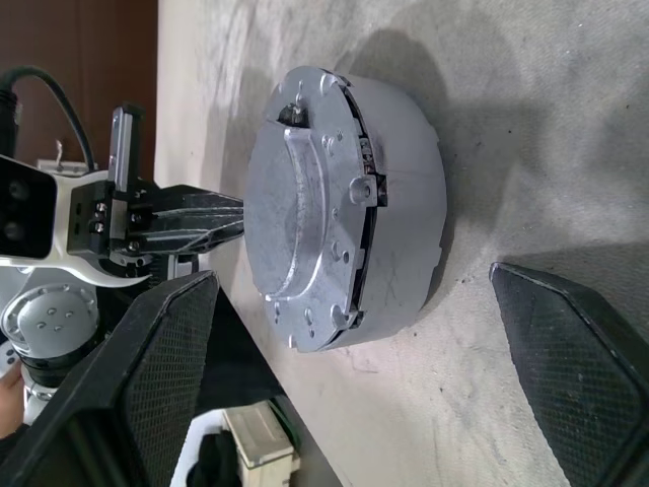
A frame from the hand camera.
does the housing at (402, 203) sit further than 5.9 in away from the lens No.
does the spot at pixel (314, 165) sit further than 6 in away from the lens No.
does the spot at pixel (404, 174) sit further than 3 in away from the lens Yes.
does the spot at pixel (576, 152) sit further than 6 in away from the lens No.
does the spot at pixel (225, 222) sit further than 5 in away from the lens Yes.
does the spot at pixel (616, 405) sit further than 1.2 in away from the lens Yes.
